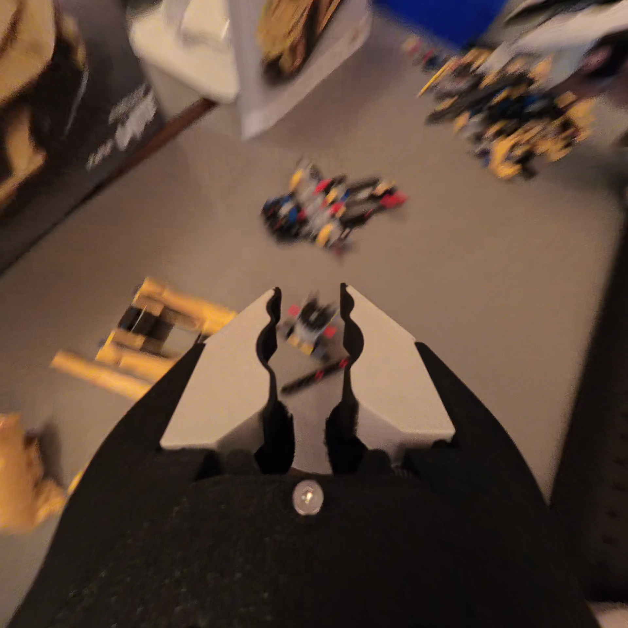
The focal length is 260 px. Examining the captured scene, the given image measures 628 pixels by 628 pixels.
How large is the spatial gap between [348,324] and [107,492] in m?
0.086

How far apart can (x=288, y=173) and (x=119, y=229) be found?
0.181 m

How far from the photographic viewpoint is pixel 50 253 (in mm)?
234

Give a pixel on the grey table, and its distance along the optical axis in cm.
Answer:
[476,288], 28.7 cm

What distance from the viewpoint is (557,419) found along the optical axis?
0.252 m

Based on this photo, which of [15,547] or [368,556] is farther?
[15,547]

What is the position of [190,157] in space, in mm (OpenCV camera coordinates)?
(-135, -171, 287)

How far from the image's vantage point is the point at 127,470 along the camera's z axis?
0.188 ft

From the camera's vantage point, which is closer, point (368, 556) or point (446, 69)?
point (368, 556)

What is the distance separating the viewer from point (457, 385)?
0.256ft

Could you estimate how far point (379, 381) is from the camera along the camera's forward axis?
79 millimetres

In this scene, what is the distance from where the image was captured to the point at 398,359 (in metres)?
0.087

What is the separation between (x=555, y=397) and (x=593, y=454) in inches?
1.99

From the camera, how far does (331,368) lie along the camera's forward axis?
0.757 feet

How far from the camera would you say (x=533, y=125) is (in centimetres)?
36.4

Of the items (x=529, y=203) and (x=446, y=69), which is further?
(x=446, y=69)

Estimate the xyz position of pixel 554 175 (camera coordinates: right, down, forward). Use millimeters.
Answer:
(331, -191, 362)

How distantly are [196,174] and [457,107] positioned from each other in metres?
0.347
